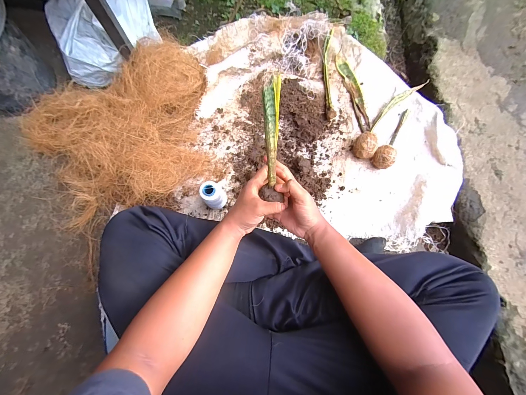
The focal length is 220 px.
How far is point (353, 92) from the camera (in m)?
0.672
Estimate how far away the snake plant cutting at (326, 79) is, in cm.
67.9
